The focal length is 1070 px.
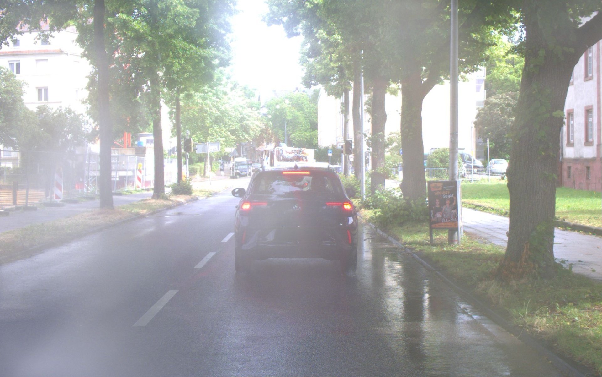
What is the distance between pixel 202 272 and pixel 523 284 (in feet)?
19.3

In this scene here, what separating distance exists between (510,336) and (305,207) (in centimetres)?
511

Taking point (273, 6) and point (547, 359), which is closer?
point (547, 359)

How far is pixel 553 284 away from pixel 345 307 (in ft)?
7.92

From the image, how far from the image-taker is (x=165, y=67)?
42.5 m

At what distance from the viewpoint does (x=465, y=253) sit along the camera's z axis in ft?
61.3

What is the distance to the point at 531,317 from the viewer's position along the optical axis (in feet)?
34.1

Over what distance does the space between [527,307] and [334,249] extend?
419 centimetres

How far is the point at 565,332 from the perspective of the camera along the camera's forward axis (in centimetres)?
947

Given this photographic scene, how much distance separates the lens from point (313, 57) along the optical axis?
2319 inches

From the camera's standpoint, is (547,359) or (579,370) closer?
(579,370)

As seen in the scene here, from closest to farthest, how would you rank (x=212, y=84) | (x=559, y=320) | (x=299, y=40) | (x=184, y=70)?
(x=559, y=320) → (x=184, y=70) → (x=212, y=84) → (x=299, y=40)

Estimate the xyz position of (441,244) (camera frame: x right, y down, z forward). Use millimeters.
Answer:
(2771, 1146, 20873)

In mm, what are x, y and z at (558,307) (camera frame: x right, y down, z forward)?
(2713, 1265, 11212)

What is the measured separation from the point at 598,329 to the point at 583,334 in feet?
1.28

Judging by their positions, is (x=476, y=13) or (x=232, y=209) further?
(x=476, y=13)

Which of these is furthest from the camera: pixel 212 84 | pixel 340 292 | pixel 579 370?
pixel 212 84

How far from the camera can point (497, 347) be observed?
9.51m

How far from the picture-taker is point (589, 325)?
9884 millimetres

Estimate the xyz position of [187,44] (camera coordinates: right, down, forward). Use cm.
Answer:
(-455, -569, 4389)

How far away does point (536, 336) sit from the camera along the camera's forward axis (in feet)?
31.4

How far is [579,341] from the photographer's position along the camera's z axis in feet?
29.5

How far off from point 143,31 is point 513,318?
1299 inches
